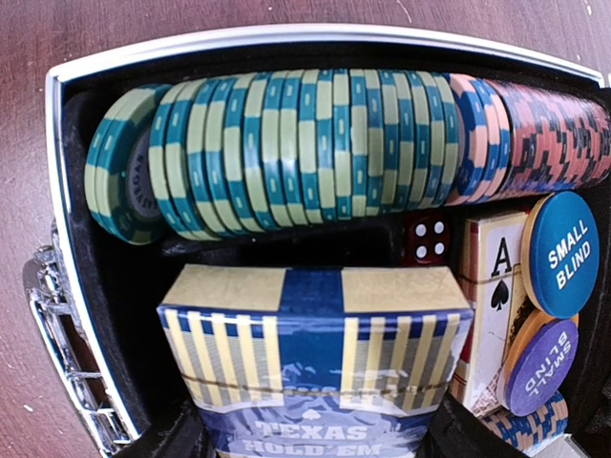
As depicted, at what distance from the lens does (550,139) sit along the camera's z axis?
0.076m

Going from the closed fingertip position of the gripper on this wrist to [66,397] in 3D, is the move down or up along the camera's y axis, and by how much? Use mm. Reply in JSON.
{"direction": "down", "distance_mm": 20}

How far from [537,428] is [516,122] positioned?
0.140 meters

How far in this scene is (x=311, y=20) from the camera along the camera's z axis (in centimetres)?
9.9

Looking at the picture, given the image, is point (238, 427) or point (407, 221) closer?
point (238, 427)

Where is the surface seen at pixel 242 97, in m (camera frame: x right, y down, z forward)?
(-0.014, -0.026, 0.061)

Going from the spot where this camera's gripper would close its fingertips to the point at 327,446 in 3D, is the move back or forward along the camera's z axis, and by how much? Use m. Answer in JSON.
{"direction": "back", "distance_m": 0.019}

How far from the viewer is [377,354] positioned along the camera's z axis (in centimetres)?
6.1

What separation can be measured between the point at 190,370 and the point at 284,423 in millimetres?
27

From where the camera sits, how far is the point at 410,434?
0.238ft

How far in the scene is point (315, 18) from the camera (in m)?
0.099

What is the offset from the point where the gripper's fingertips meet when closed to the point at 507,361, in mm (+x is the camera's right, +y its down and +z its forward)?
(77, -1, 13)

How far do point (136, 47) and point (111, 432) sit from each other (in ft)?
0.471

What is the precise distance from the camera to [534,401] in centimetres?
10.5

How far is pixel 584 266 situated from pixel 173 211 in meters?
0.143

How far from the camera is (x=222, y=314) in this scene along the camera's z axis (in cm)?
6.0

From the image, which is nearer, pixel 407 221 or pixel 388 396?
pixel 388 396

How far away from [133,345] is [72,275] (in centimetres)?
2.3

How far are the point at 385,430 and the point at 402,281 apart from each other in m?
0.041

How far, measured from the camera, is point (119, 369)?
0.218ft

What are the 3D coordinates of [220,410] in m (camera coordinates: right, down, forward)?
(-0.023, 0.046, 0.070)

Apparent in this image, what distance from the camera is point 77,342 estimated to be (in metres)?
0.095

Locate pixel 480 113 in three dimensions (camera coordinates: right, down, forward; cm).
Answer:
(4.2, -2.8, 7.0)

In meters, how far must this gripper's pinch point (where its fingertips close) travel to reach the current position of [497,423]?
0.094
